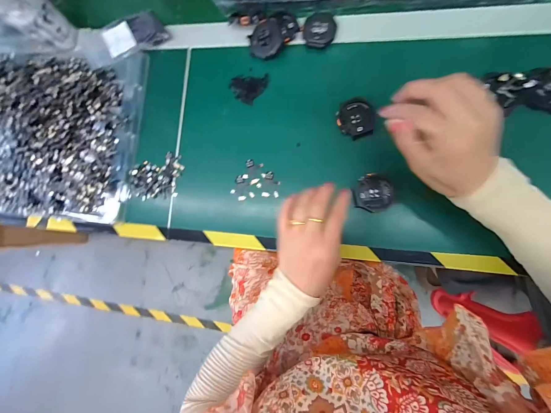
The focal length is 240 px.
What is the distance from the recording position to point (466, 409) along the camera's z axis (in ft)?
0.56

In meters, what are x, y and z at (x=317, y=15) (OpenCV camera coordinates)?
(0.060, -0.273, 0.340)

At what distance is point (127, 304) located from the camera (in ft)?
3.98

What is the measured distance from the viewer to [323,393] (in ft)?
0.75

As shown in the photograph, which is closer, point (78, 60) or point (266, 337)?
point (266, 337)

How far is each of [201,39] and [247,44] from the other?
0.08m

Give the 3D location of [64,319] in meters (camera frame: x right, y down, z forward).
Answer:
(-1.180, 0.631, 1.337)

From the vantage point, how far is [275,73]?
1.147 ft

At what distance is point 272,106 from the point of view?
36.2 cm

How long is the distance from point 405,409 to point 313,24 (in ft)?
1.46

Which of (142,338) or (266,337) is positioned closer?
(266,337)

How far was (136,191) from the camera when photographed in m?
0.36

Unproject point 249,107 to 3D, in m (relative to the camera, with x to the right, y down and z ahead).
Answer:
(-0.038, -0.147, 0.356)

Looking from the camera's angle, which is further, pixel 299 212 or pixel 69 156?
pixel 69 156

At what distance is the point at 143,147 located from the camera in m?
0.38

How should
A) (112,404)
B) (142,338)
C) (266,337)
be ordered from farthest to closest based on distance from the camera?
(112,404)
(142,338)
(266,337)

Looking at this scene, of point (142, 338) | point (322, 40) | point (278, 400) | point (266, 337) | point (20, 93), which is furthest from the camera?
point (142, 338)

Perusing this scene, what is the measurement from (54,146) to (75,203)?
0.309ft

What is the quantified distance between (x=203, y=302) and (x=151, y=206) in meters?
0.89

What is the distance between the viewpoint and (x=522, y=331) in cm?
63.9

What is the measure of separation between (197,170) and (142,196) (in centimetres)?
9.3

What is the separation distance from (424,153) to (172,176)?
32.1 cm

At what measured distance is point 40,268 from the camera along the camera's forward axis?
1337 mm
